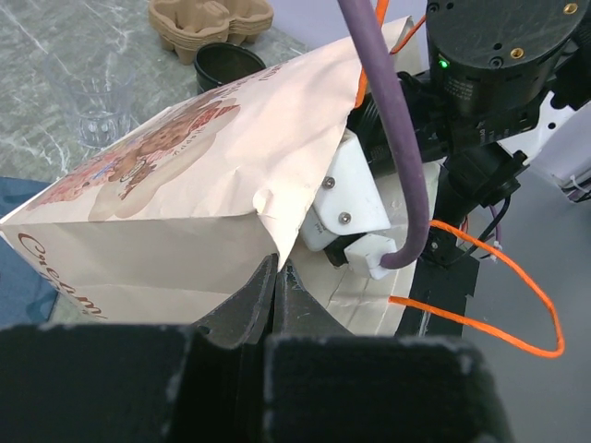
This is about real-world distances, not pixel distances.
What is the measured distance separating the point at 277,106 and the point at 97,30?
529 mm

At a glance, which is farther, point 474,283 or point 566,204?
point 566,204

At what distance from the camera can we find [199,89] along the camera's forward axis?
0.44m

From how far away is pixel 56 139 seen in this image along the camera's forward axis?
420 mm

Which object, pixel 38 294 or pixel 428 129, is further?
pixel 38 294

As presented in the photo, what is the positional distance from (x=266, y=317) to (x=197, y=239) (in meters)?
0.08

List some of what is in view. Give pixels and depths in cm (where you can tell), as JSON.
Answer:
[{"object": "pulp tray", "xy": [211, 23], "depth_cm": 56.6}, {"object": "paper bag", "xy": [185, 176], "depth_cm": 17.5}, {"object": "open cup", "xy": [228, 63], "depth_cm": 47.3}, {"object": "orange handle", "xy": [542, 293]}]

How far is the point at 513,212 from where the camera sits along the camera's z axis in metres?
0.61

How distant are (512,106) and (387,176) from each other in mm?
89

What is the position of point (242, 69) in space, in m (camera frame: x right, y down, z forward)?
(-0.068, -0.203, 0.474)

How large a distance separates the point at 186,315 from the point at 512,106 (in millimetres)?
198

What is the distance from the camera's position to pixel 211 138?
7.37 inches

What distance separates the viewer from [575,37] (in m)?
0.17

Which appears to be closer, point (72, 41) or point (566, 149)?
point (72, 41)

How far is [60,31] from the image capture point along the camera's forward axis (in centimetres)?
52.2

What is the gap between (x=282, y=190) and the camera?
14.3cm

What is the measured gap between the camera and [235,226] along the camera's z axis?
148 mm

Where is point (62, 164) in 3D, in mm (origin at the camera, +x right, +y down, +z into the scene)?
(-262, -67, 405)
